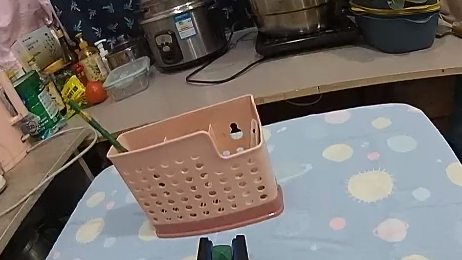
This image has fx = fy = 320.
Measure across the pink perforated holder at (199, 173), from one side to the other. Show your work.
Actual size ≈ 15.9 cm
Edge pixels: (177, 116), (212, 232)
Apparent size = √((212 − 177)² + (232 − 116)²) = 121 px
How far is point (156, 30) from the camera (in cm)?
86.7
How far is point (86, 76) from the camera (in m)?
1.073
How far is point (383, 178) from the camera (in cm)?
38.7
